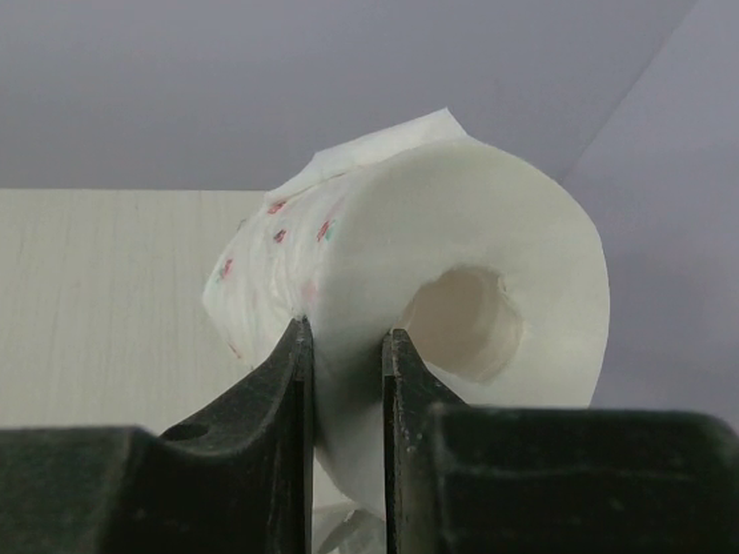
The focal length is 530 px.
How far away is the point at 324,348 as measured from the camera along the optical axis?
0.14m

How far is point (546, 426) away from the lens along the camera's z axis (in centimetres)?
3.3

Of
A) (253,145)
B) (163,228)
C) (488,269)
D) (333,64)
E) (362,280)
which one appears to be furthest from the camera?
(253,145)

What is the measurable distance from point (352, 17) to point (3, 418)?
286 mm

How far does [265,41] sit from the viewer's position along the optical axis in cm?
32.4

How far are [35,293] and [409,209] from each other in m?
0.22

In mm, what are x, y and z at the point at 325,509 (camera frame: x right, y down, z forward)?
(-20, 104, 235)

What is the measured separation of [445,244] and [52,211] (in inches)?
9.97

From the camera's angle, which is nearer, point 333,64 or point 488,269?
point 488,269

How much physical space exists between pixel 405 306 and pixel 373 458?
4.3 centimetres

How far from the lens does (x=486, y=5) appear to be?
34.1 cm

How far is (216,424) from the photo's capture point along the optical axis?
0.08 m

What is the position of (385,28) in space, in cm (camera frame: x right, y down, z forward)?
(1.0, -16.2, 33.8)

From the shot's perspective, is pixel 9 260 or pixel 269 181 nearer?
pixel 9 260

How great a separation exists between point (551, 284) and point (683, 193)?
293mm

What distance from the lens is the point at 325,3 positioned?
314 millimetres

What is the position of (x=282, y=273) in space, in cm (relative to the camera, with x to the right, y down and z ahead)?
(-2.5, -0.1, 15.4)

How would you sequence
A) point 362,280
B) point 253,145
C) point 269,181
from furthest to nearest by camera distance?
point 269,181, point 253,145, point 362,280

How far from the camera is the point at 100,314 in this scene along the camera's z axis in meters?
0.27

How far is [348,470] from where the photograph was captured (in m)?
0.14

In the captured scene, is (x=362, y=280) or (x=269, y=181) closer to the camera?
(x=362, y=280)

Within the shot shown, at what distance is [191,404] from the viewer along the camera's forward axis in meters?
0.25

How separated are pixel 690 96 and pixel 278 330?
1.243 feet
